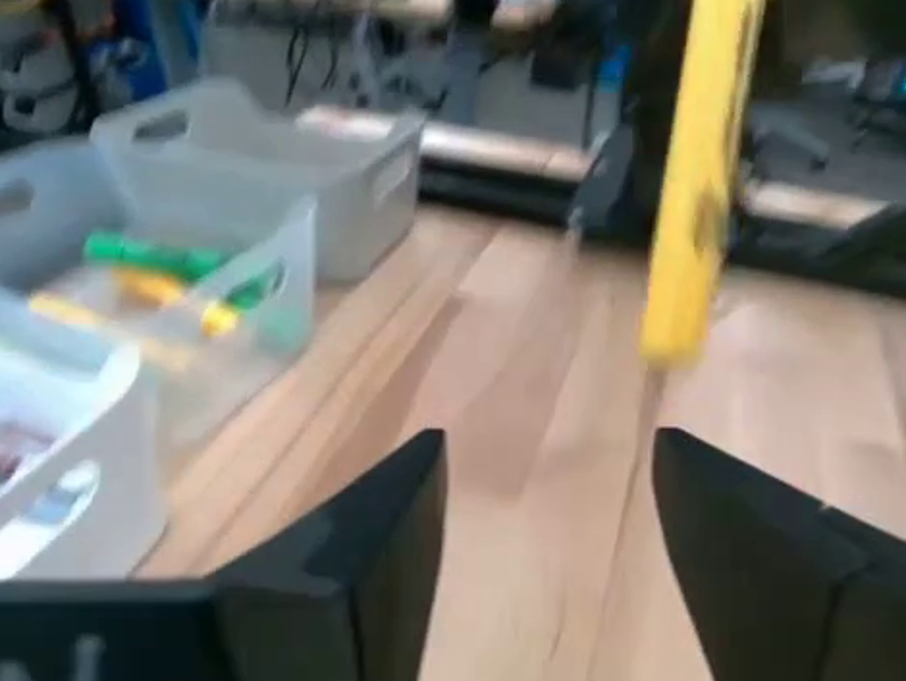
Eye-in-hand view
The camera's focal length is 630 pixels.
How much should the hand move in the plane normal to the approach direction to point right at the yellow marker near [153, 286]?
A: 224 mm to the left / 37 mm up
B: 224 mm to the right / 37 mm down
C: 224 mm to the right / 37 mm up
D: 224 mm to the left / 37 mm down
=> D
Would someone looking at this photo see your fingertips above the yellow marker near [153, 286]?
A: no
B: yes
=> A
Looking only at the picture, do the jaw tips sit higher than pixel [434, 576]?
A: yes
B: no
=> A
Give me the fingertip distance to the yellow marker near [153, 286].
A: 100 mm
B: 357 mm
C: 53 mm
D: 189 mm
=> B
